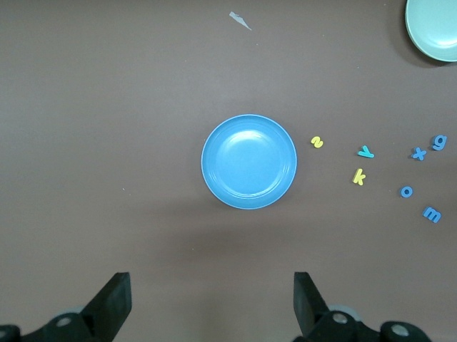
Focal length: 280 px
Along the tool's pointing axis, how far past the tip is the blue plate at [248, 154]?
427 millimeters ahead.
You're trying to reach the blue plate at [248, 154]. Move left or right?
From what I can see, right.
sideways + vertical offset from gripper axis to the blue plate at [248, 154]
It's 46 millimeters right and 65 millimeters up in the gripper's frame.
